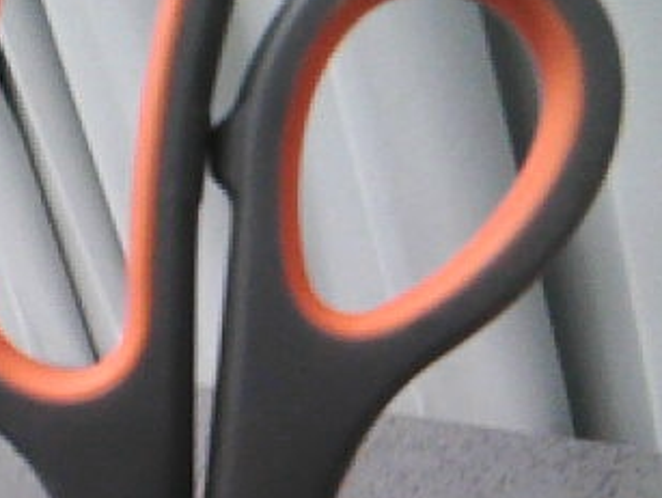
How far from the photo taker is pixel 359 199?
51.2cm

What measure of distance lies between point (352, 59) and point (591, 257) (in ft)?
0.443

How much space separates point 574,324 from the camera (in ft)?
1.607

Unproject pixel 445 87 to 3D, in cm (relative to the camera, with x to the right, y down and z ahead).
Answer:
(4.7, -6.7, 45.7)

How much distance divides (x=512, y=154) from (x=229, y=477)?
372 millimetres

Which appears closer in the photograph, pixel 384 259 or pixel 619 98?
pixel 619 98

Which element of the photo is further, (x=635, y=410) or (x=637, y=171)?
(x=635, y=410)

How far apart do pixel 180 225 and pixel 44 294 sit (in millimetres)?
600

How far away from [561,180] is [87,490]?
2.39 inches

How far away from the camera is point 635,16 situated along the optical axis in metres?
0.395

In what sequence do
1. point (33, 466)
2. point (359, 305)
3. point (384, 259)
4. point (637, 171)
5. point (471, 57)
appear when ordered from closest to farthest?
point (33, 466), point (637, 171), point (471, 57), point (384, 259), point (359, 305)

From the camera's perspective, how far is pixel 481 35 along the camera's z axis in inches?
17.94

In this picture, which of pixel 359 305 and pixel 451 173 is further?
pixel 359 305

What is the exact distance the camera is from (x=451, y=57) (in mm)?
454

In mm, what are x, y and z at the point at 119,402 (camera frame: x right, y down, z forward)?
(-21, 16, 105)

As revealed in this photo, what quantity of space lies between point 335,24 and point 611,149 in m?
0.033

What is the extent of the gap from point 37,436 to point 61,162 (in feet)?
1.769

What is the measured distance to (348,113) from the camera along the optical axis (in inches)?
18.53

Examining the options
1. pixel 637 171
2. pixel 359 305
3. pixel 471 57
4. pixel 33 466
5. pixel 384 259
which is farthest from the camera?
pixel 359 305

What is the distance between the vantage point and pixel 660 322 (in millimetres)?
436

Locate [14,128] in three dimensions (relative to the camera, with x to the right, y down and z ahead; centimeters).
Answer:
(-20.1, -7.8, 66.1)

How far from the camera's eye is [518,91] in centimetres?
46.4

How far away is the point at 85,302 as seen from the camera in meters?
0.685
